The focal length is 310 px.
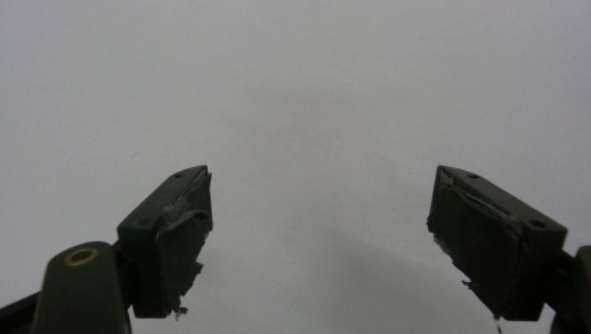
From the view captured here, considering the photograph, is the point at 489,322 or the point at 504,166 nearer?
the point at 489,322

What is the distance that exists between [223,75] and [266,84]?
0.026 m

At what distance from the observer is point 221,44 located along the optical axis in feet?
0.633

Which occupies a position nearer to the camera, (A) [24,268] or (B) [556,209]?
(A) [24,268]

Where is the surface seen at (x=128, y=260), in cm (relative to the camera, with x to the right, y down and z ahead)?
(-3.6, 2.0, 6.5)

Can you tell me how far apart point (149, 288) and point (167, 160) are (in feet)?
0.320

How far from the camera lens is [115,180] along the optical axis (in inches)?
5.79

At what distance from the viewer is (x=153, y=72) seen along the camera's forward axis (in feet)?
0.590

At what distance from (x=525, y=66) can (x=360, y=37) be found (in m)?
0.107

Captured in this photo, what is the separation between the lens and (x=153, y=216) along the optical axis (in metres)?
0.067

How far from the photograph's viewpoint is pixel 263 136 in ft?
0.529

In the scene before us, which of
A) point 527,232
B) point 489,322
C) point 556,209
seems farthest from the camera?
point 556,209

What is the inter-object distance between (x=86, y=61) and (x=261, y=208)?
144 millimetres

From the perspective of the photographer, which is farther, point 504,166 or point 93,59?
point 93,59

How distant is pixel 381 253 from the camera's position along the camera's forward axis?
0.135 m

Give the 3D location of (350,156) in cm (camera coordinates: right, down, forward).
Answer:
(2.8, -0.5, 15.7)

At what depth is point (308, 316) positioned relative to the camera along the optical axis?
0.122 m

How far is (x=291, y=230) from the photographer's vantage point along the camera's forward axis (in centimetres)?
13.8

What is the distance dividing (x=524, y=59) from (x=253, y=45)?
17.5 cm

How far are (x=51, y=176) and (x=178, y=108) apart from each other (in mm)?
69

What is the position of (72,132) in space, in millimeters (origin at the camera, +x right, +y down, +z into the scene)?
(-117, -18, 159)

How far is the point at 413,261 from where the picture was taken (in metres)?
0.133

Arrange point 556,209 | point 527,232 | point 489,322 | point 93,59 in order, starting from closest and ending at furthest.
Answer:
point 527,232 < point 489,322 < point 556,209 < point 93,59
